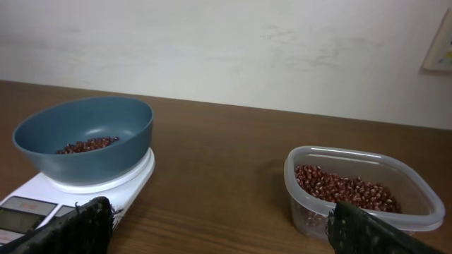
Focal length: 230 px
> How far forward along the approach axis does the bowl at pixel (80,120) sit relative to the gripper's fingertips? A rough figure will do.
27cm
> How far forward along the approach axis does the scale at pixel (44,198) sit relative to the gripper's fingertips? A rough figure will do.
16cm
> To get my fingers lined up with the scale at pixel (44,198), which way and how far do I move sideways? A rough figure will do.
left by 23cm
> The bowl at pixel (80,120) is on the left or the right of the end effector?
left
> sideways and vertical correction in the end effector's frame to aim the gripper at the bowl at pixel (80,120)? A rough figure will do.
left by 24cm and down by 8cm
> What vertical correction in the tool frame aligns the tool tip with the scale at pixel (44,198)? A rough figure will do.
down by 14cm
